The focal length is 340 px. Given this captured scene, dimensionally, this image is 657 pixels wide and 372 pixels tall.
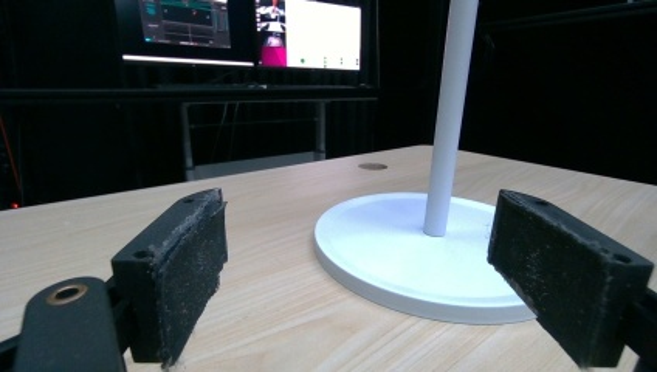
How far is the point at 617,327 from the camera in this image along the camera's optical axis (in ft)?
0.195

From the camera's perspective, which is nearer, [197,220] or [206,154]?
[197,220]

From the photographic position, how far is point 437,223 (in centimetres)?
28.3

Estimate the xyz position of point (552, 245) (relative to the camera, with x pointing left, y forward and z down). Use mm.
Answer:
(-45, 67, 12)

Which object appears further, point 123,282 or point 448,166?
point 448,166

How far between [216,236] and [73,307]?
4.2 cm

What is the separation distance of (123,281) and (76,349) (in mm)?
19

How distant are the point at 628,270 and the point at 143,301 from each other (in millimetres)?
88

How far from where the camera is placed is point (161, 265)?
0.067m

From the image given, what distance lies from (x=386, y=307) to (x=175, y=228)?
16.8cm

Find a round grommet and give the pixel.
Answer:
(372, 165)

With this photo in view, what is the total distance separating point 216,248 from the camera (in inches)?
3.84

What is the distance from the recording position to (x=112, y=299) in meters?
0.067

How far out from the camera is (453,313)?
199mm

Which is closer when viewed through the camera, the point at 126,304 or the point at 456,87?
the point at 126,304

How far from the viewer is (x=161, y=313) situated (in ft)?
0.223

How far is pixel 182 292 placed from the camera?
0.251 feet

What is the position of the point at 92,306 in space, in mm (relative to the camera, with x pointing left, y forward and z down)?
(41, 57, 21)
